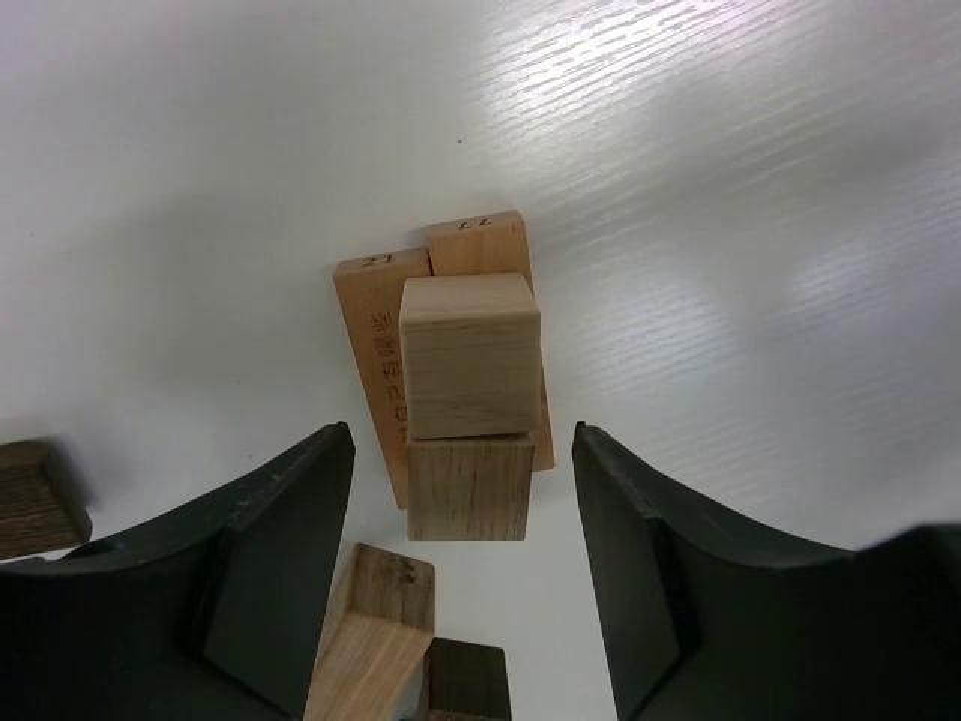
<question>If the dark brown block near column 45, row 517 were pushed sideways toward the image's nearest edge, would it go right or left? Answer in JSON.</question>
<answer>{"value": "left"}</answer>
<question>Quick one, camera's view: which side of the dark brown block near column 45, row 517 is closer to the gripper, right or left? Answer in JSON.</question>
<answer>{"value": "right"}</answer>
